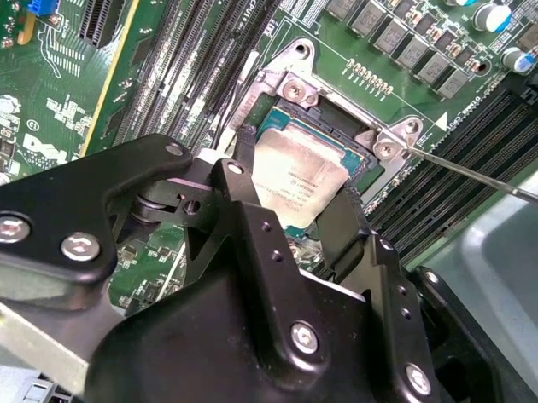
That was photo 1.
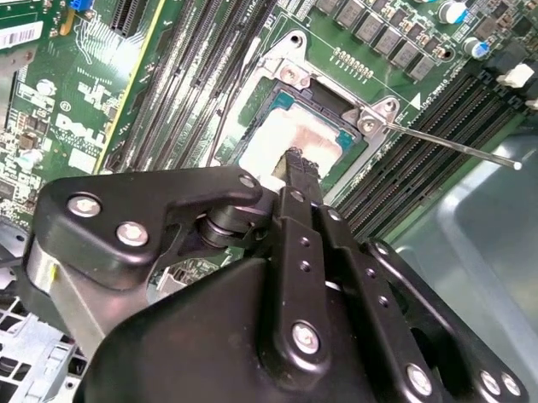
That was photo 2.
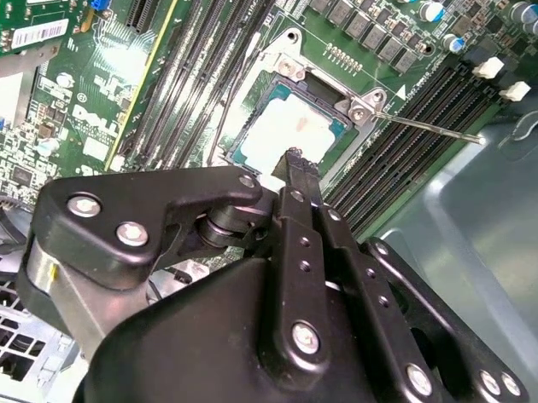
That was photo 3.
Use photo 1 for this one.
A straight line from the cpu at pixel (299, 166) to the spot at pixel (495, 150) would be 0.084 m long.
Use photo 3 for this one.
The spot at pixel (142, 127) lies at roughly 0.191 m from the camera.
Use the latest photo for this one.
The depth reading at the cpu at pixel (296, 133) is 0.188 m.
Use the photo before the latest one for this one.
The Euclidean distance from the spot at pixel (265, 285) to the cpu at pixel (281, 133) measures 0.103 m.
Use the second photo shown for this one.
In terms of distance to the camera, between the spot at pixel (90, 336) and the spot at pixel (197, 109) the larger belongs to the spot at pixel (197, 109).
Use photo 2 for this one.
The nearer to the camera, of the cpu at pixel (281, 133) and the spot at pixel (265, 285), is the spot at pixel (265, 285).
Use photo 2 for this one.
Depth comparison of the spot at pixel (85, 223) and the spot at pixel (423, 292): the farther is the spot at pixel (423, 292).
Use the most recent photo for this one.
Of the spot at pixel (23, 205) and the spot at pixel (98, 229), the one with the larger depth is the spot at pixel (23, 205).
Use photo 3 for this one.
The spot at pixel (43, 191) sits 0.068 m from the camera.
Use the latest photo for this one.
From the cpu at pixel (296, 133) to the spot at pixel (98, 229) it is 0.138 m.
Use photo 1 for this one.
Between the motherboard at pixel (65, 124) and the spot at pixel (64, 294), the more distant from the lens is the motherboard at pixel (65, 124).
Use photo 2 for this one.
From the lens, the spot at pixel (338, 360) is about 0.070 m away.
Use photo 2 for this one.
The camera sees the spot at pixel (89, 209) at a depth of 0.069 m.
